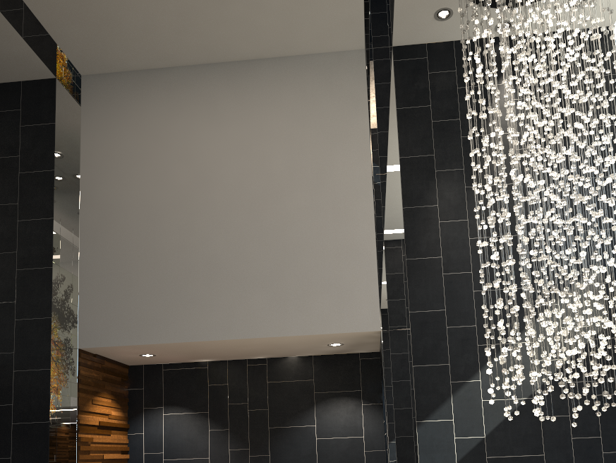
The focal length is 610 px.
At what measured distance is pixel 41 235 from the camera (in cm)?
691

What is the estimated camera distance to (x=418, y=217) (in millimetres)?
6513

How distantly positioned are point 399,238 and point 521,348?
65.8 inches

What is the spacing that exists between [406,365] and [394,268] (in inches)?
40.3

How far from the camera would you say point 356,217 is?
659 cm

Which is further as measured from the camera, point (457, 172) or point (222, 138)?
point (222, 138)

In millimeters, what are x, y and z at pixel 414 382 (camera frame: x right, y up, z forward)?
(1070, -1487, 5914)

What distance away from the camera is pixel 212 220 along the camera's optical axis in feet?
22.2

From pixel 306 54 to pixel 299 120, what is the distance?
778 mm

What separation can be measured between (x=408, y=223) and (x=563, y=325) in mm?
1878

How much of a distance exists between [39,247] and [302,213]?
2.90 metres

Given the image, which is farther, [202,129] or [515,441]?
[202,129]

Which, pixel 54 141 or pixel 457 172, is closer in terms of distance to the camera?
pixel 457 172

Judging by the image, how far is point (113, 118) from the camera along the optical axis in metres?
7.30

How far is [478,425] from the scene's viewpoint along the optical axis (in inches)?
224

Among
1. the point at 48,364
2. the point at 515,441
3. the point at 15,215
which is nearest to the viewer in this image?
the point at 515,441

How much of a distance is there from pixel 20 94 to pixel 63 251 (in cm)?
196

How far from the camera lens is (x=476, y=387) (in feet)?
19.1

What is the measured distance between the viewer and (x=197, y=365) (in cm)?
752

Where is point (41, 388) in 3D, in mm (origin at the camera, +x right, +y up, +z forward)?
(-2822, -1633, 6305)

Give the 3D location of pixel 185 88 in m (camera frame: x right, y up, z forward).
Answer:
(-1.35, 1.53, 7.33)

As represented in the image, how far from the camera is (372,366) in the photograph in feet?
23.9

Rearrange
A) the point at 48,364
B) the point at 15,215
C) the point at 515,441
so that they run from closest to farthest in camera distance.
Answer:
the point at 515,441, the point at 48,364, the point at 15,215
